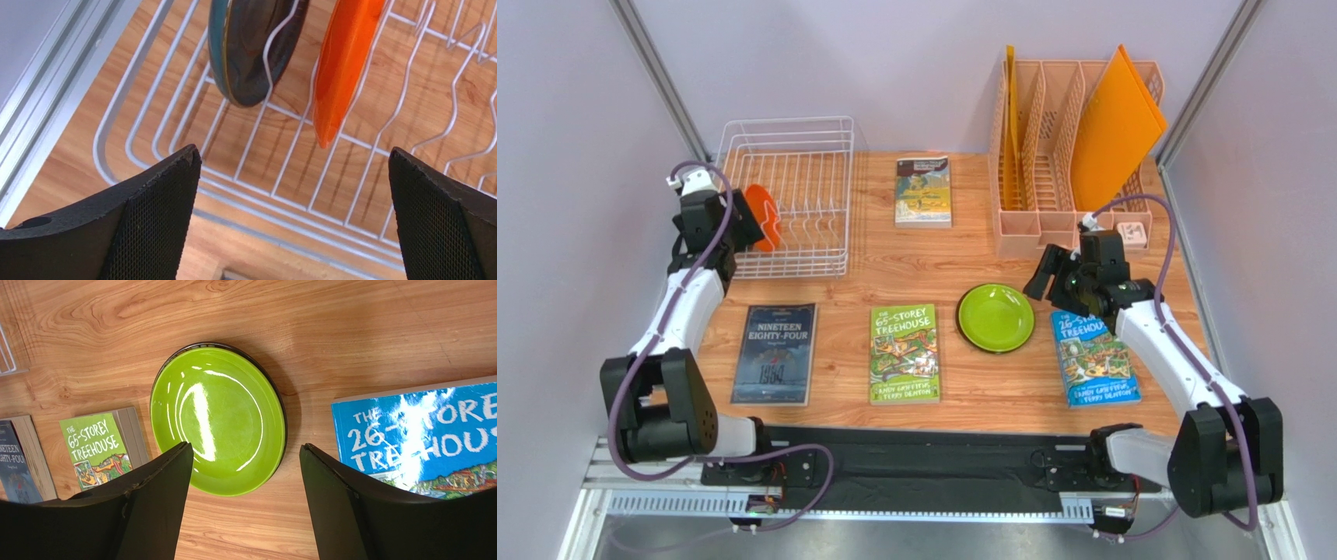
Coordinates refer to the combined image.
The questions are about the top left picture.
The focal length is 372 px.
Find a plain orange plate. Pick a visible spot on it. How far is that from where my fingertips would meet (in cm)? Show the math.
Where the fingertips would meet: at (293, 157), depth ≈ 14.9 cm
Plain orange plate: at (353, 29), depth ≈ 17.1 cm
Ahead = object depth - fingertip depth = 17.1 - 14.9 = 2.2 cm
Right of the fingertips ≈ 2.8 cm
Down from the fingertips ≈ -5.6 cm
Total distance = √(ahead² + right² + down²) = √(2.2² + 2.8² + (-5.6)²) = 6.6 cm
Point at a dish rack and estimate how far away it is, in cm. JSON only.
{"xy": [453, 100], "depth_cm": 32.5}
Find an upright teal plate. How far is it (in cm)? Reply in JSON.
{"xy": [255, 4], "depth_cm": 23.0}
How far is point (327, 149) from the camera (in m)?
0.306
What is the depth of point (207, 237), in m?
0.284
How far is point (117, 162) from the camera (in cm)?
28.3
